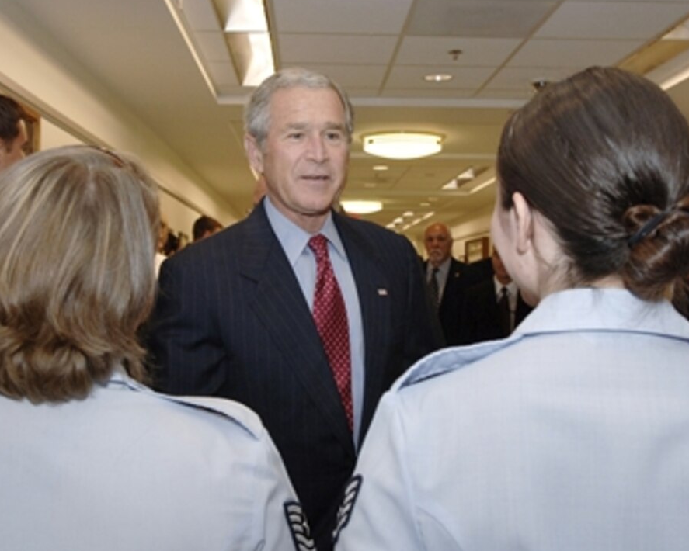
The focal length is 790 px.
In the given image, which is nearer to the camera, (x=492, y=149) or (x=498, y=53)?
(x=498, y=53)

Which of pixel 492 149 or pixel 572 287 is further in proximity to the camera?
pixel 492 149

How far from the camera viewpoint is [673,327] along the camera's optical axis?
921 mm

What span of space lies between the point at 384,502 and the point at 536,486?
0.18 meters

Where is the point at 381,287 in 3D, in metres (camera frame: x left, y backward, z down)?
(-0.10, -2.05, 0.03)

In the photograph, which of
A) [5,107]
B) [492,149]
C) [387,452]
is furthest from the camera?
[492,149]

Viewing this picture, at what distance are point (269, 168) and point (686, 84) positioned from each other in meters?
5.56

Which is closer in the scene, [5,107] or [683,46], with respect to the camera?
[5,107]

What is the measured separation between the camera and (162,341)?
1793mm

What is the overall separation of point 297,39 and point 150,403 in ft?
16.5

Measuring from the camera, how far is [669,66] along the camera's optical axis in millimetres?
6479

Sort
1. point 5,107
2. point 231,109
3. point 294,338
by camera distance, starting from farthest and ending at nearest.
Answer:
point 231,109
point 5,107
point 294,338

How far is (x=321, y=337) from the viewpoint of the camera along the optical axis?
187 cm

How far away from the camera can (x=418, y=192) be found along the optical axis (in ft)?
47.4

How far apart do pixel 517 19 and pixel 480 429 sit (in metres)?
4.79

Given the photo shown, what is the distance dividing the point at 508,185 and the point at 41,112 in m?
4.60

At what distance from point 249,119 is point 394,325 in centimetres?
72

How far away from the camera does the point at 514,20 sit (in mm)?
5212

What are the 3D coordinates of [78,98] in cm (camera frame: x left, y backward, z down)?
(196, -580, -131)

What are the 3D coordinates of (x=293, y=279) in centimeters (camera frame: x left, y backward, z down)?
(12, -191, 1)

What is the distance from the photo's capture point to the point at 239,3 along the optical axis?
207 inches

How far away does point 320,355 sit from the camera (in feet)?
6.01

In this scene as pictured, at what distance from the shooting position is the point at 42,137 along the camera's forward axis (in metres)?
4.99
